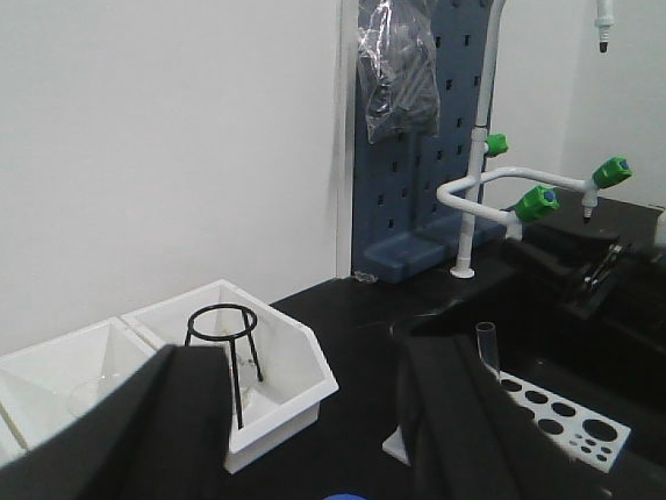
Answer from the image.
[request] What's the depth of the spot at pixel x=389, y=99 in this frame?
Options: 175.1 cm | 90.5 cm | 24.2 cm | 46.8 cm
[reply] 90.5 cm
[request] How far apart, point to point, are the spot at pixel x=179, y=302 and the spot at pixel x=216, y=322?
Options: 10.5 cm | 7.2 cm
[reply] 7.2 cm
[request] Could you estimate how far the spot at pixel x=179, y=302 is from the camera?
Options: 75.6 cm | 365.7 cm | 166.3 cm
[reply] 75.6 cm
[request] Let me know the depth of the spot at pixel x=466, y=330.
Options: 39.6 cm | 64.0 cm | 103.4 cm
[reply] 103.4 cm
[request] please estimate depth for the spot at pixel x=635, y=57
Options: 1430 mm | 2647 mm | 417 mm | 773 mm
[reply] 1430 mm
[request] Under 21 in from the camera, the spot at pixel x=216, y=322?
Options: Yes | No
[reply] No
